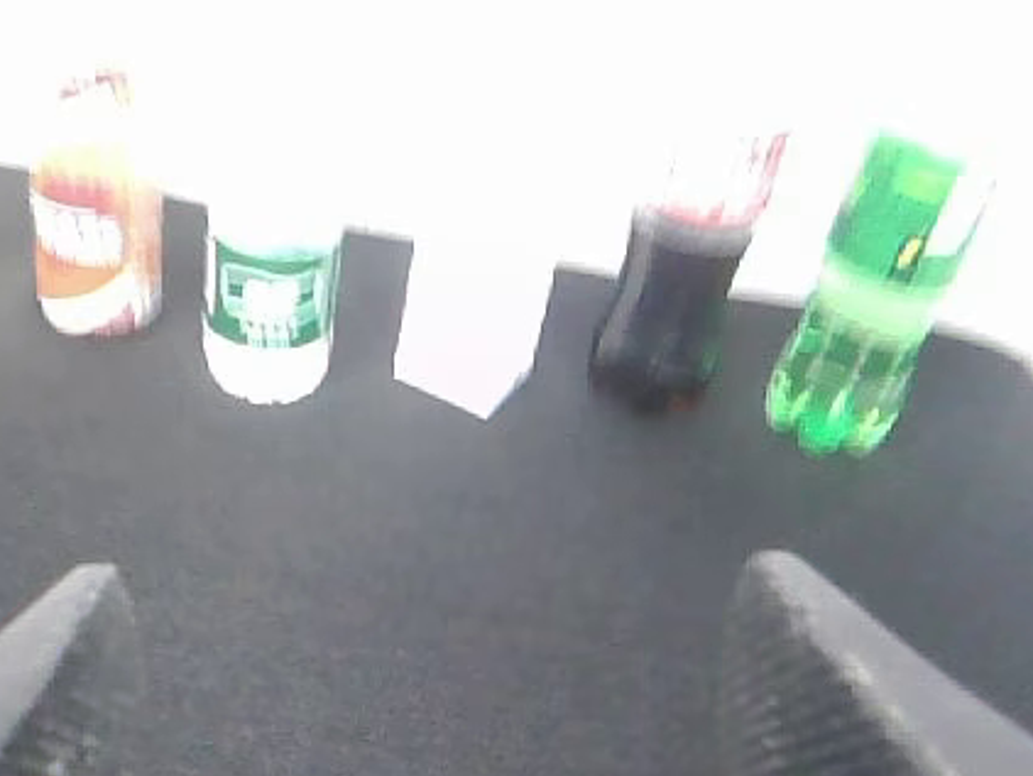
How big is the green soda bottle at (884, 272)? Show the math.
Actual size ≈ 15.2 cm
Edges: (810, 452), (934, 153)
Size in pixels = √((934 - 810)² + (452 - 153)²) = 324 px
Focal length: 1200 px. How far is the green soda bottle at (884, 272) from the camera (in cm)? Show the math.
Distance from the camera = focal length · actual size / size in pixels = 1200 · 15.2 / 324 = 56.3 cm
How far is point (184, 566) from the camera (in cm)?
45.1
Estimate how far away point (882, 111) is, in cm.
66.0
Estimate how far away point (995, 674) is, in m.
0.476
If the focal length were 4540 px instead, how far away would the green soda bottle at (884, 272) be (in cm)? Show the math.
Distance from the camera = focal length · actual size / size in pixels = 4540 · 15.2 / 324 = 213.0 cm
